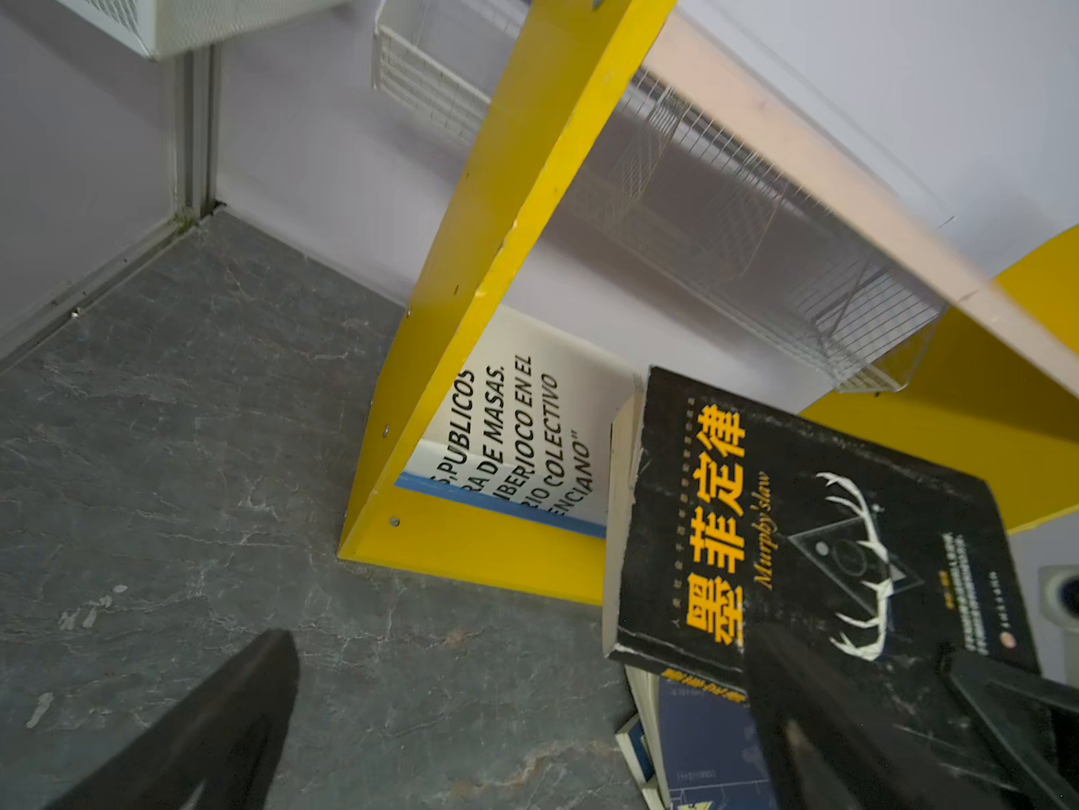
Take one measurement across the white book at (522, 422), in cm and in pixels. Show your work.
Real size ~ 16.3 cm
Opposite edges: (500, 511), (547, 325)
Size in pixels = sqrt((547 - 500)**2 + (511 - 325)**2) = 192 px
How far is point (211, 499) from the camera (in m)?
0.382
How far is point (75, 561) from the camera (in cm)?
31.8
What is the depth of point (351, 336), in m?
0.556
